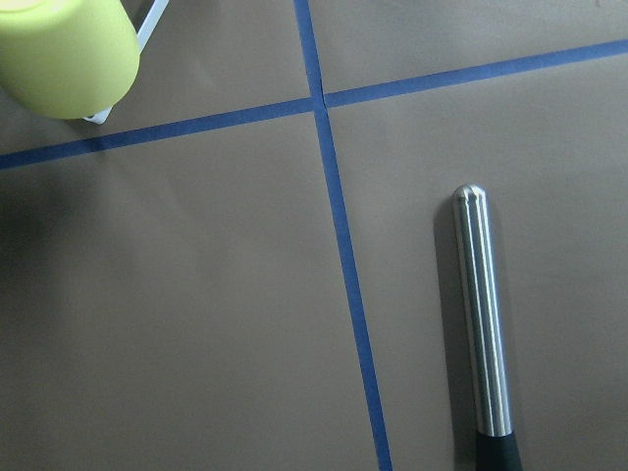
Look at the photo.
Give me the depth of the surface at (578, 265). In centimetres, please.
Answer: approx. 33.1 centimetres
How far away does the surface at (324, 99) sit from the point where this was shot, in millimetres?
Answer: approx. 323 millimetres
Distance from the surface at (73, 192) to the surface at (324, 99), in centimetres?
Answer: approx. 19.0 centimetres
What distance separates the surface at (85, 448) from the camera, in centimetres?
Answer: approx. 33.6 centimetres
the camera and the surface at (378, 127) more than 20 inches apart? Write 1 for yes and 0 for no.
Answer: 0
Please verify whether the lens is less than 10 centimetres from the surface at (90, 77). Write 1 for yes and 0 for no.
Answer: 0
